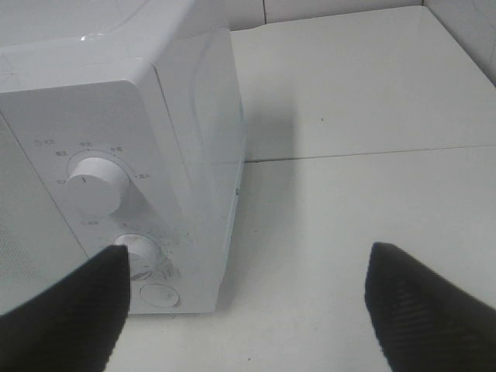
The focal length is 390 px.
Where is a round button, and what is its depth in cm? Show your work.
Pixel: (97, 185)
Opposite edges: (72, 172), (122, 200)
Apparent size = √((122 − 72)² + (200 − 172)²) = 57 px
True size ≈ 3.6 cm
Distance from the camera = focal length × true size ÷ apparent size = 390 × 3.6 ÷ 57 = 24.6 cm
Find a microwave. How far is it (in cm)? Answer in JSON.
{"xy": [122, 131], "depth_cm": 24.1}
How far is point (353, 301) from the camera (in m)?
0.37
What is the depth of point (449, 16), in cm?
79.5
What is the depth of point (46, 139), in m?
0.25
